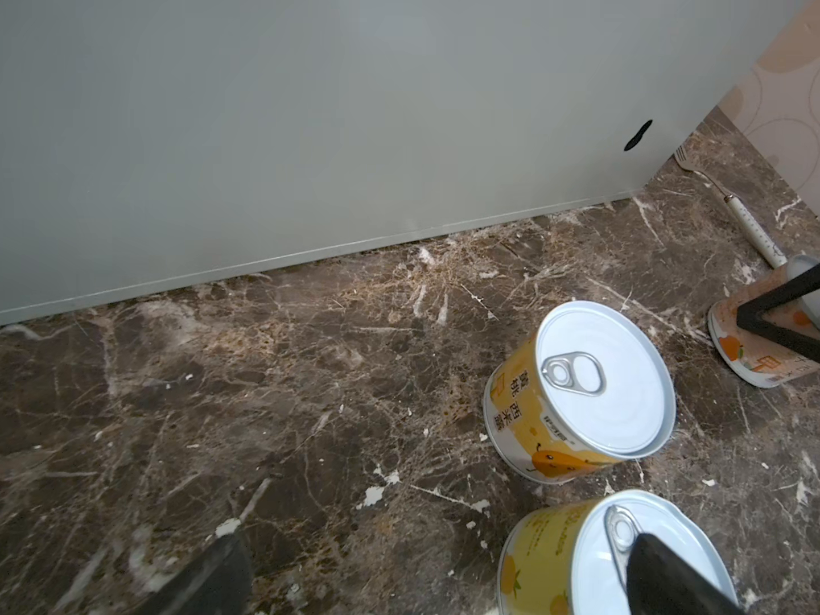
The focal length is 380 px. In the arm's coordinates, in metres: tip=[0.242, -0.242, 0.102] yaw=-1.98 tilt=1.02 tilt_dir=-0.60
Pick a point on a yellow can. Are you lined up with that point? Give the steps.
Yellow can: pixel (563, 603)
Where the gripper would land if lowered straight down: (369, 569)
Error right in the image ~ 0.062 m
Error up in the image ~ -0.011 m
Image right, in the arm's axes = (cos(yaw), sin(yaw)) = (cos(-1.98), sin(-1.98)) = (-0.398, -0.917)
Image up, in the arm's axes = (-sin(yaw), cos(yaw)) = (0.917, -0.398)
Move = error right * image right + error up * image up = 0.062 * (-0.398, -0.917) + (-0.011) * (0.917, -0.398) = (-0.035, -0.052) m
Goal = tip + move = (0.242, -0.242) + (-0.035, -0.052) = (0.207, -0.294) m
Length of the move = sqrt((-0.035)**2 + (-0.052)**2) = 0.063 m
Lined up (within 0.02 m)? 0.063 >= 0.02, so no
